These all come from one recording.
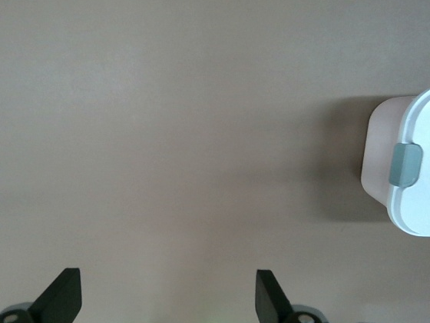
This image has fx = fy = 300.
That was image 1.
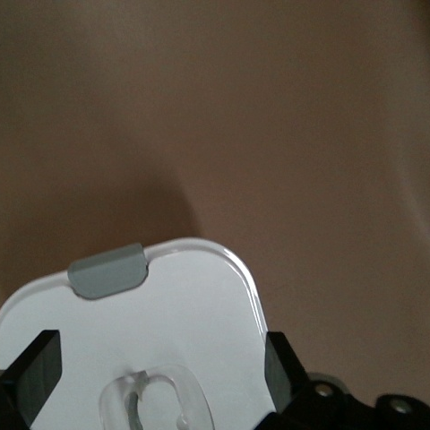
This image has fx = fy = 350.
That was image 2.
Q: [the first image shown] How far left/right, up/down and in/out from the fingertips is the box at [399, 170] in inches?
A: right 12.8 in, then up 1.6 in, then forward 11.0 in
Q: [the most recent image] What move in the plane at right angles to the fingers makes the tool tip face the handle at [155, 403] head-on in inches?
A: left 0.6 in, then down 4.6 in
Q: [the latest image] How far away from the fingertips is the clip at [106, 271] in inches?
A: 5.3 in
